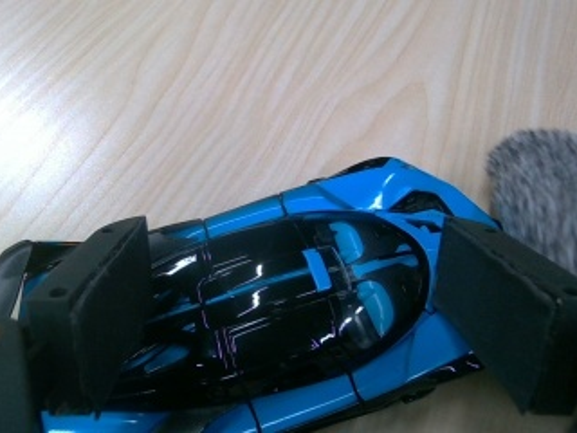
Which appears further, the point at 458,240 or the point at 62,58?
the point at 62,58

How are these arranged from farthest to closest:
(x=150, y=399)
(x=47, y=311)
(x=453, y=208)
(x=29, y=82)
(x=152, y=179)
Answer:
(x=29, y=82)
(x=152, y=179)
(x=453, y=208)
(x=150, y=399)
(x=47, y=311)

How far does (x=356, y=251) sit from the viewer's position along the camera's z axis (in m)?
0.111

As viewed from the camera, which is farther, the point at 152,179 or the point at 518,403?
the point at 152,179

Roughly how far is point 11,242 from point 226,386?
10.9 cm

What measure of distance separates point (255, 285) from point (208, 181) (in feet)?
0.234

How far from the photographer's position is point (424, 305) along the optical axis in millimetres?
105

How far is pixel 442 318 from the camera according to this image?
0.102 metres

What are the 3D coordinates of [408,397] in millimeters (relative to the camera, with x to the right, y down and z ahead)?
(29, 44, 98)

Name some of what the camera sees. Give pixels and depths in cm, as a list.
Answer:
- car (377,193): 12.3 cm

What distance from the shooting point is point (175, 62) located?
0.192 meters

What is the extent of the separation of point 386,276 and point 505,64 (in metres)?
0.137

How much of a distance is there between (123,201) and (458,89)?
151mm

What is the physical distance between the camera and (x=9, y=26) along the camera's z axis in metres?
0.212

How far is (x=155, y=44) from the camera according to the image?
0.200 metres

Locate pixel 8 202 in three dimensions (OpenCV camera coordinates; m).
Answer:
(-0.114, -0.006, 0.150)

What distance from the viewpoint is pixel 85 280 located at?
63mm

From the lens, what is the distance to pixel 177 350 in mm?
90
